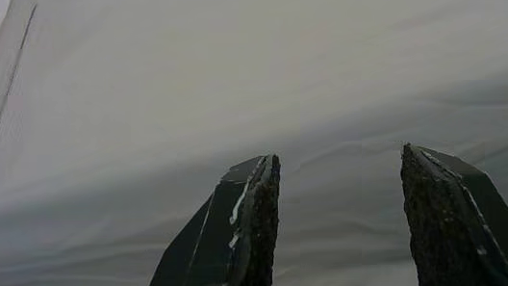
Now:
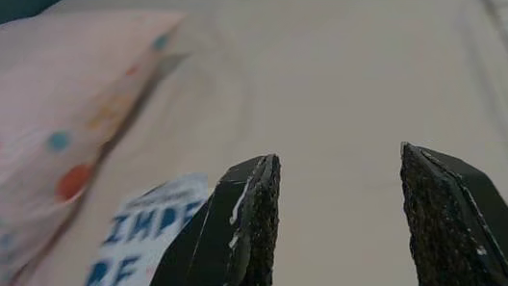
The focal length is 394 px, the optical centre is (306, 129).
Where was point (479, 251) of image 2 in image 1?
on the gripper
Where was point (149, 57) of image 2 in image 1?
out of view
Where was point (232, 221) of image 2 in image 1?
on the gripper
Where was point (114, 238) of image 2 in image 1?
out of view
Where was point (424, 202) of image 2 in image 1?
on the gripper
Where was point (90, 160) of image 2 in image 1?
out of view
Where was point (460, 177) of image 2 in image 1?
on the gripper
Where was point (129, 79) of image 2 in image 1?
out of view
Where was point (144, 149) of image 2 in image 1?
out of view
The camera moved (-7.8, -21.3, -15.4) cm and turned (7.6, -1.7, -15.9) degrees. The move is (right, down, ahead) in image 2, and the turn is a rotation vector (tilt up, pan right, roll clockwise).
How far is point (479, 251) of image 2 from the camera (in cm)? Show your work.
In image 1: it moves with the camera, so can't triangulate
Depth ≈ 6.3 cm
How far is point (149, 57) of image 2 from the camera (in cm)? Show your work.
In image 1: out of view, so can't triangulate
Depth ≈ 61.5 cm
